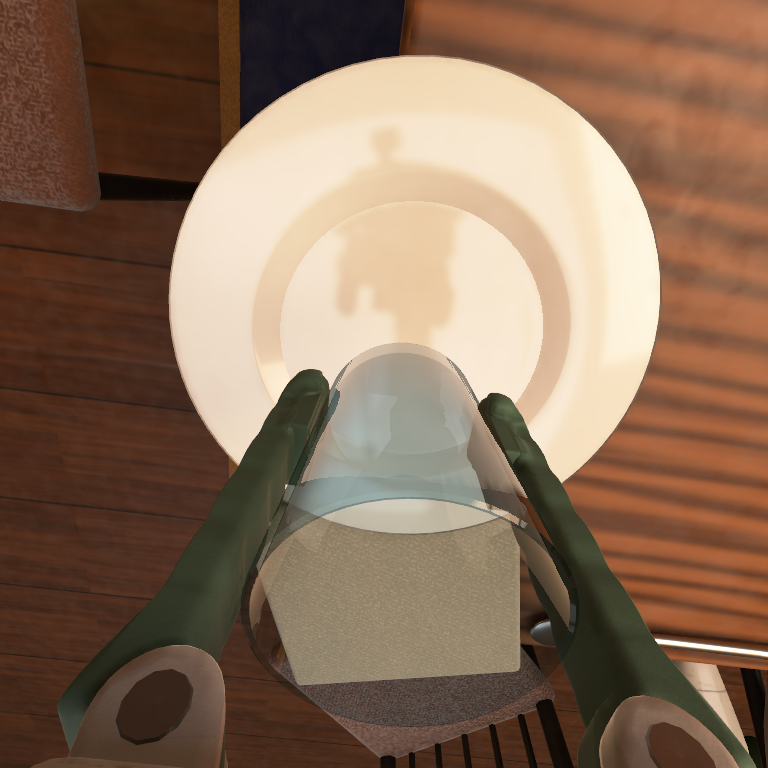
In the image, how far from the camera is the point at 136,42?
32.76 inches

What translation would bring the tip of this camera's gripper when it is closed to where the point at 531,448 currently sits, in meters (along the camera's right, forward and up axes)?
(0.044, -0.032, -0.008)

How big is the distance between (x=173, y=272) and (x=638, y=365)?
290 mm

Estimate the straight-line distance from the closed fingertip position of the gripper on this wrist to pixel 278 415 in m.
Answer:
0.055

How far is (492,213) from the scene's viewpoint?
0.778ft

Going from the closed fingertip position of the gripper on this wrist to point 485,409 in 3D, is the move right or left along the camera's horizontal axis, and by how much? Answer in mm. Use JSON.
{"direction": "right", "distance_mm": 34}

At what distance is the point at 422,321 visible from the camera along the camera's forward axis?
0.876ft

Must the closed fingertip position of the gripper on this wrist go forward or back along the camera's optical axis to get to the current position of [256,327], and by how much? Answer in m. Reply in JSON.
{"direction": "forward", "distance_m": 0.086}

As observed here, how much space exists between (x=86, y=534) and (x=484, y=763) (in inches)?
75.29

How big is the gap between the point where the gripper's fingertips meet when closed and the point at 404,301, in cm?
10.9

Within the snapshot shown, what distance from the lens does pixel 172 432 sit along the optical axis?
1.193 m

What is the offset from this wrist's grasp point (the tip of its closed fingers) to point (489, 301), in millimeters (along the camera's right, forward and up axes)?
(59, 85, 66)

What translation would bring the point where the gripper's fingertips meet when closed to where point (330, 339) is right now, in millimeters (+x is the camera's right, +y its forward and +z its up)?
(-42, 97, 44)

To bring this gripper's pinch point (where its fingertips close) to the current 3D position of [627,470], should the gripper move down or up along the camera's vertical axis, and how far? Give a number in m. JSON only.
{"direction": "down", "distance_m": 0.051}

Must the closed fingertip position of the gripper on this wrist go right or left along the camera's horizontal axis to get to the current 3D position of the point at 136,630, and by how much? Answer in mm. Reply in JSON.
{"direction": "left", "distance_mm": 49}

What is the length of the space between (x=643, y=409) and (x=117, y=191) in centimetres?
70.1

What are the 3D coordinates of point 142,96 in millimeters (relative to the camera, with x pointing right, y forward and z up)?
(-504, 869, 600)

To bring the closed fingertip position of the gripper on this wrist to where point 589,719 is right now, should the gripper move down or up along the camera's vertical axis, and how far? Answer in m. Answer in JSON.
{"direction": "down", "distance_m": 0.052}

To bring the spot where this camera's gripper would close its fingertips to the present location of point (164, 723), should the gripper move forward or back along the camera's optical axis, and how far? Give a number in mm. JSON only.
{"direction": "back", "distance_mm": 120}

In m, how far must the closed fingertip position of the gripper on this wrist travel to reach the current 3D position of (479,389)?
0.124
